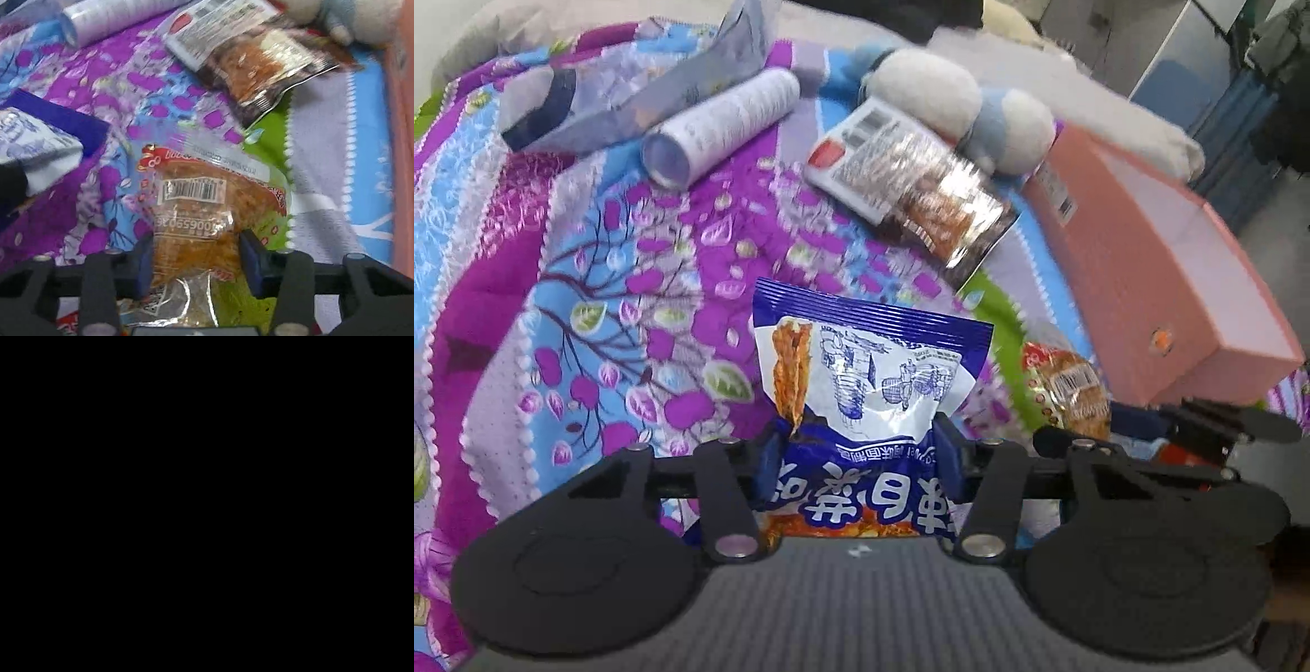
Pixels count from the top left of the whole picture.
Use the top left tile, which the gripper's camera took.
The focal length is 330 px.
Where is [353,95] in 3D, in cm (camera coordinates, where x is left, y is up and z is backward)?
(-15.3, 7.6, -31.4)

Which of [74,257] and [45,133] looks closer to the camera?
[45,133]

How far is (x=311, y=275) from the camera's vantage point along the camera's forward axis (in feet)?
0.264

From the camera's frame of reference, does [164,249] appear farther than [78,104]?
No

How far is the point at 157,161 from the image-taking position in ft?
0.507

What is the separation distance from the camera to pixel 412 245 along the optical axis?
176 millimetres

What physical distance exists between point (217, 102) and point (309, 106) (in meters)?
0.090

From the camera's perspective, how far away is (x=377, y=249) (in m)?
0.212

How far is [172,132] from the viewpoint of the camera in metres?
0.282

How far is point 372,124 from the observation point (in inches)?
11.33

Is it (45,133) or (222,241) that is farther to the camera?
(45,133)

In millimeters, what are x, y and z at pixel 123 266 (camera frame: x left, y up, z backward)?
(24, -29, -92)

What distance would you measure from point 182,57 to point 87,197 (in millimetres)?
197

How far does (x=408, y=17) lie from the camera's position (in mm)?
272

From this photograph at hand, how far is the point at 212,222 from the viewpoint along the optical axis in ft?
0.451

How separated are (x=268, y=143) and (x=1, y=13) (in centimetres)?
41.5

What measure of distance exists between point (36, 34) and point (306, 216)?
389mm
